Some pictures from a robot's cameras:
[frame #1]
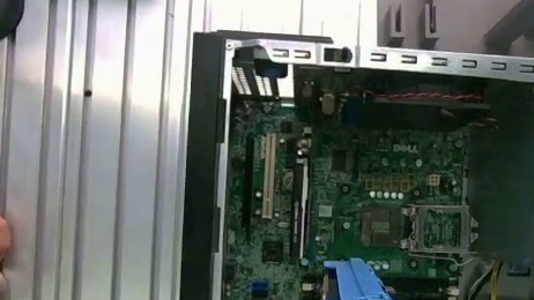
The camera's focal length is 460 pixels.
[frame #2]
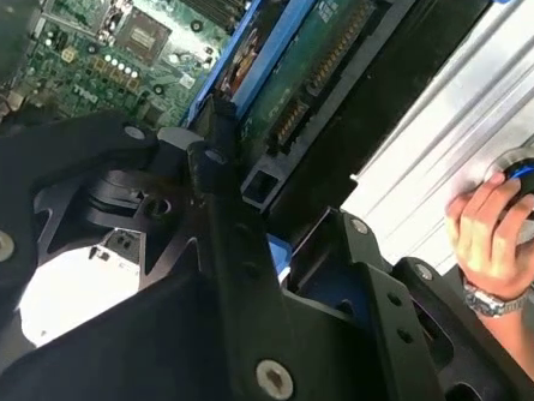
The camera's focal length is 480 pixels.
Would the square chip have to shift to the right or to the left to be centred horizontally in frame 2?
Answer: right
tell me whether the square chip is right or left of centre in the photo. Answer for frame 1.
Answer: right
